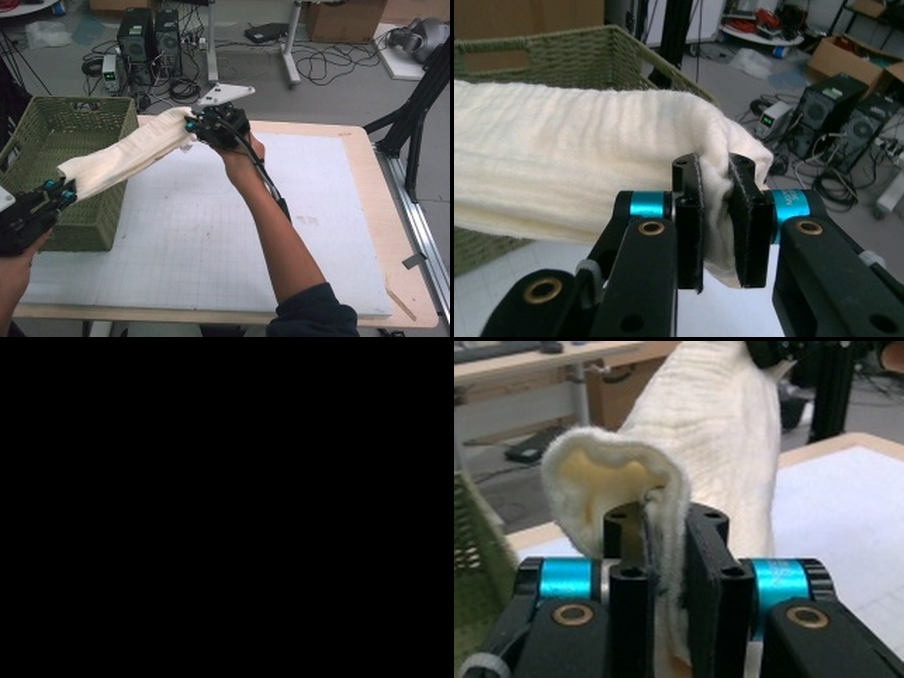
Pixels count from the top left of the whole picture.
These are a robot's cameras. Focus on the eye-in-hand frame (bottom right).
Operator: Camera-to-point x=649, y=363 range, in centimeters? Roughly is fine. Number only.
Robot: 258
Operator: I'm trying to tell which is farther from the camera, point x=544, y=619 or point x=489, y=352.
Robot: point x=489, y=352
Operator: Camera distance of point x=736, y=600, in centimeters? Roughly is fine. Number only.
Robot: 8
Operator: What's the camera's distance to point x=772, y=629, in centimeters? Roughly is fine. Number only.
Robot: 7
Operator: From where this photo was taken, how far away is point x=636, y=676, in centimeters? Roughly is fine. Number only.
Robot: 8
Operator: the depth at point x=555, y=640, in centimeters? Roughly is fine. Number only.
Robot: 6
